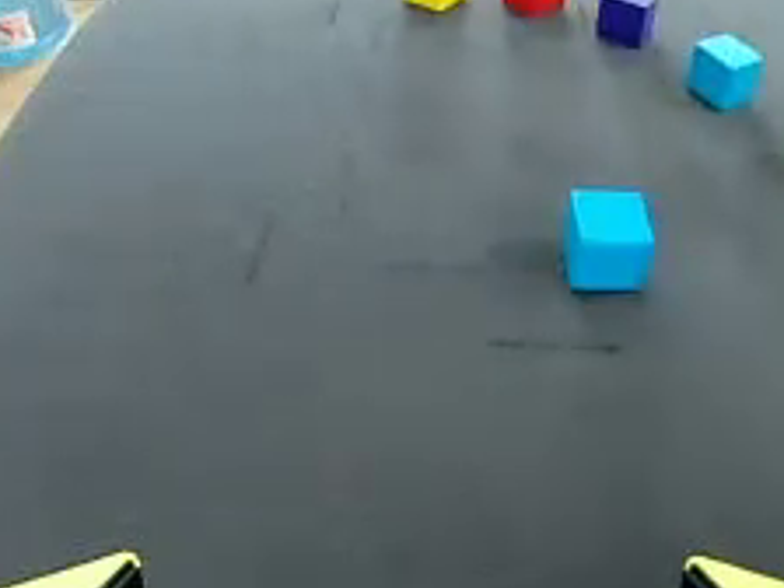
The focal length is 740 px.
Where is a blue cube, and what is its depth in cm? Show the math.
Position in the image: (610, 232)
Edges: (609, 190), (609, 292)
Size in pixels = 292 - 190 = 102 px
True size ~ 4.2 cm
Depth = focal length * true size / size in pixels = 740 * 4.2 / 102 = 30.5 cm
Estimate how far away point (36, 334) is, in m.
0.293
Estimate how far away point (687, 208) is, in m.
0.334
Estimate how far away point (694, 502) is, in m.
0.240
